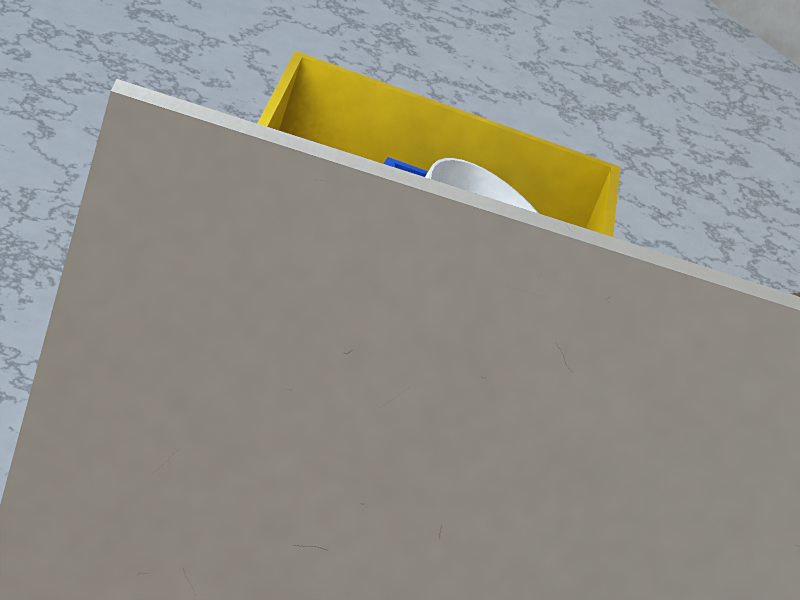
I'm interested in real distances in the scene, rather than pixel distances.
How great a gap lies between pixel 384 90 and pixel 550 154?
0.20 metres

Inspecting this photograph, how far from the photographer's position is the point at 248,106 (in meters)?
4.49

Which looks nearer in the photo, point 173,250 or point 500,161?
point 173,250

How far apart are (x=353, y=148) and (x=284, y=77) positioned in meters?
0.15

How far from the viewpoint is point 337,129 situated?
2.33 meters

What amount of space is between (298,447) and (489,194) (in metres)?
0.78

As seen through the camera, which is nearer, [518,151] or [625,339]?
[625,339]

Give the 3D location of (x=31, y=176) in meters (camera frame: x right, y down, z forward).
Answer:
(-0.726, -0.243, 3.932)

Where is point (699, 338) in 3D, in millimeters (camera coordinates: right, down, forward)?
(206, 27, 1375)

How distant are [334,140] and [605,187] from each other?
0.32 m

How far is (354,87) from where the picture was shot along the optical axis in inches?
90.58

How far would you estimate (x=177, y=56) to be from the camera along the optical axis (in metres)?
4.59

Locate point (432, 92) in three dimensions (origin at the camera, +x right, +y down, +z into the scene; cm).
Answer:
(7.9, -50.6, 487.0)

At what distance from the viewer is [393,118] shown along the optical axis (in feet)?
7.59

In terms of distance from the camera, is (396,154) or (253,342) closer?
(253,342)

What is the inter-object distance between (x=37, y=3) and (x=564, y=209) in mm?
2551

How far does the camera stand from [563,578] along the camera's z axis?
4.870ft

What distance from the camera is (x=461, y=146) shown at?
231.7 cm

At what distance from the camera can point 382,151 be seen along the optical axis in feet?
7.66

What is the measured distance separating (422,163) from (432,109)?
0.07 meters

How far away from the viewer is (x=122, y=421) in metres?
1.44
